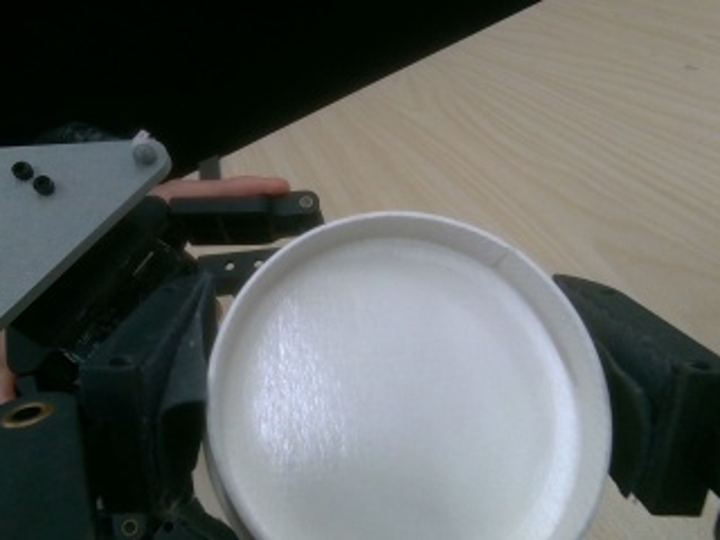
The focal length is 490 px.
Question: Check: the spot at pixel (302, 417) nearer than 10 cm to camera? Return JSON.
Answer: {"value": true}

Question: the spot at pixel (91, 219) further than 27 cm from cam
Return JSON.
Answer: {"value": false}

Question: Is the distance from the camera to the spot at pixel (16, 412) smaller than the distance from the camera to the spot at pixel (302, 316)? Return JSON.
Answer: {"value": true}

